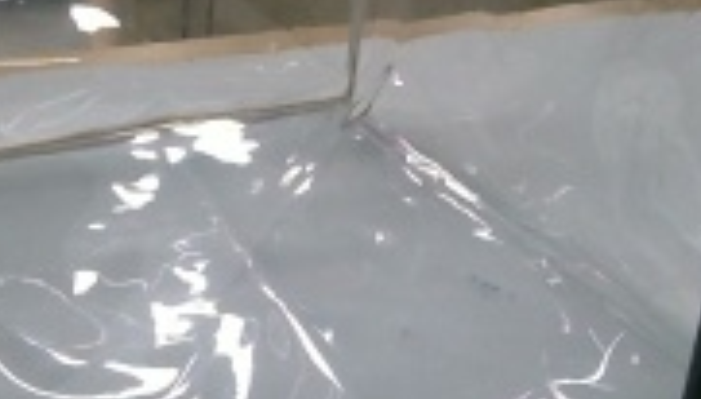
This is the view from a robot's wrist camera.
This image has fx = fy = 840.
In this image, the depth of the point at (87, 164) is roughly 33 centimetres.
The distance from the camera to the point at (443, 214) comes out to 32 centimetres.
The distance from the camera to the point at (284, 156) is 35 centimetres.
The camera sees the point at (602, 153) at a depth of 39 centimetres.
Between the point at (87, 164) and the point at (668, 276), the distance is 21 centimetres.
